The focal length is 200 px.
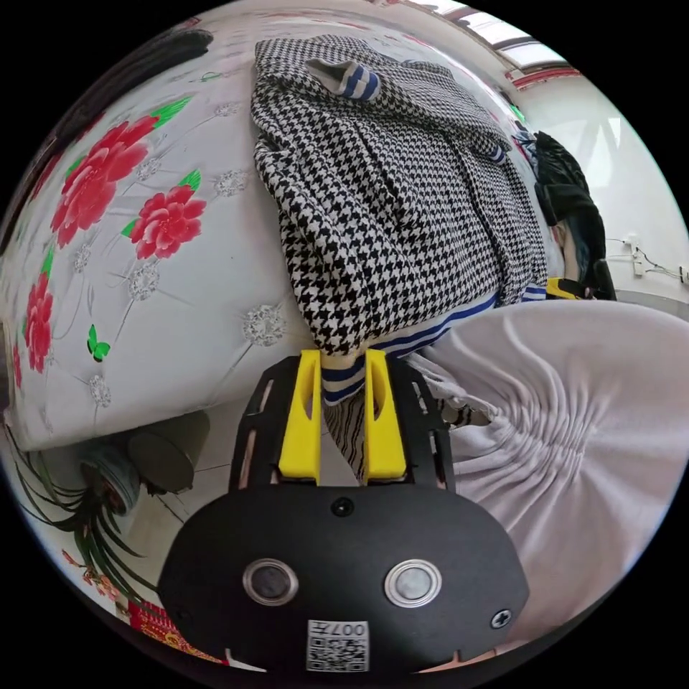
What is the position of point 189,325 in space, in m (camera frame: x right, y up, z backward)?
(-0.143, 0.023, -0.148)

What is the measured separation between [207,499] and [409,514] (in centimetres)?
140.1

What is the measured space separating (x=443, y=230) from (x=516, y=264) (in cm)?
18.7

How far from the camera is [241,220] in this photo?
0.143m

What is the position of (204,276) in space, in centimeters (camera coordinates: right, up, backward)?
(-12.8, 6.6, -14.5)

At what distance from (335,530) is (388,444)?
3.7 centimetres

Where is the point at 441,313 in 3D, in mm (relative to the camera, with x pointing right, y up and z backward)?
(111, 44, -222)

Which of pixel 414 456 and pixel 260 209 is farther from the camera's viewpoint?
pixel 260 209

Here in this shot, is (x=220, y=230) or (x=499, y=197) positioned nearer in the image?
(x=220, y=230)

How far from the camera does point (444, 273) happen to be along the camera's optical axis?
0.676 ft

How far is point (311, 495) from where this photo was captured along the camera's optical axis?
48mm

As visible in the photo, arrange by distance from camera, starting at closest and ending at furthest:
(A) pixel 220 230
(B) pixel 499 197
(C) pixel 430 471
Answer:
(C) pixel 430 471 → (A) pixel 220 230 → (B) pixel 499 197

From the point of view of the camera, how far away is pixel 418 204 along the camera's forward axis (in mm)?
175

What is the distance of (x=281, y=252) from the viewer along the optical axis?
0.159 metres

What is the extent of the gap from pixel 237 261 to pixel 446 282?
0.719ft

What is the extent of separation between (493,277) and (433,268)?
0.143 meters

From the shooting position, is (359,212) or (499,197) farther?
(499,197)

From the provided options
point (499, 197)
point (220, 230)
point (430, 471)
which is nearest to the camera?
point (430, 471)

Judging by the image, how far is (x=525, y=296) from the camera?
0.269m

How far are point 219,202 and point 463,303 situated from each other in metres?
0.299

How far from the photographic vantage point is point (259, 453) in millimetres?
64

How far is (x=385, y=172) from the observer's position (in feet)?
0.525

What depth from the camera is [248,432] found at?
71mm
